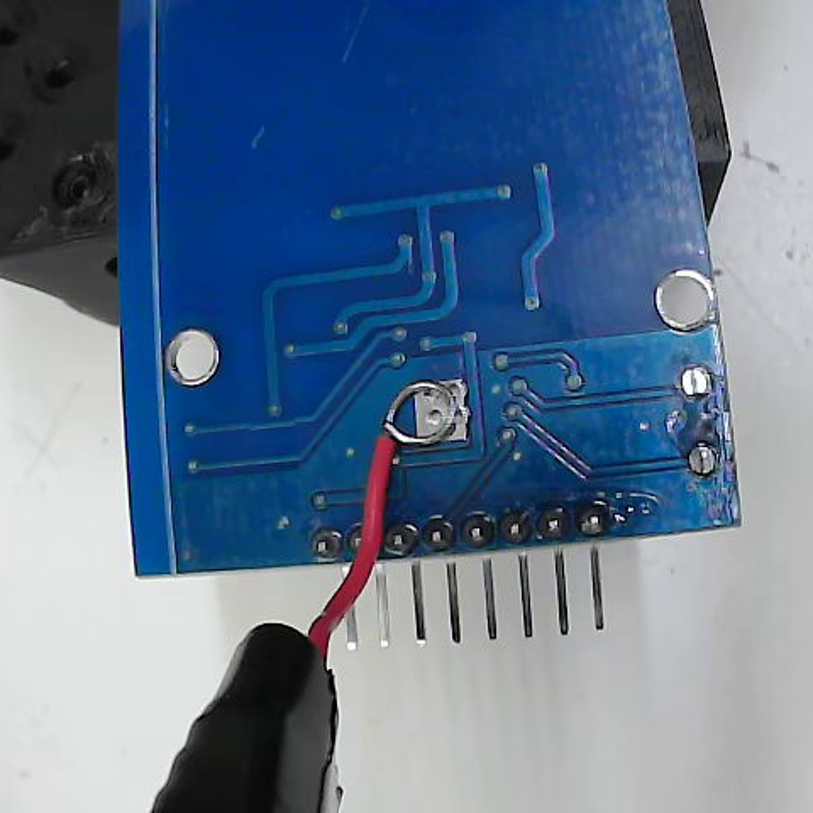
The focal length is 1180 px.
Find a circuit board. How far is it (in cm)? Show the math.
Position in the image: (388, 195)
Opposite edges: (121, 288), (707, 250)
Size in pixels = √((707 - 121)² + (288 - 250)²) = 587 px
True size ≈ 8.6 cm
Distance = focal length × true size / size in pixels = 1180 × 8.6 / 587 = 17.3 cm
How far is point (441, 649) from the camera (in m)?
0.238
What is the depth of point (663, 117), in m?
0.159
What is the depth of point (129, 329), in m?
0.169
